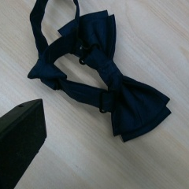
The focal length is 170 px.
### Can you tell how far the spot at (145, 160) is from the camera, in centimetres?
about 15.1 centimetres

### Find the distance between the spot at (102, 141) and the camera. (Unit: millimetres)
about 153 millimetres

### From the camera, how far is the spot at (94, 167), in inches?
about 6.0 inches

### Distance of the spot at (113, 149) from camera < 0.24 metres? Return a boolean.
true

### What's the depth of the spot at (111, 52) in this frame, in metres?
about 0.151 metres

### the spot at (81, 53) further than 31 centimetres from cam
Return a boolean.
false

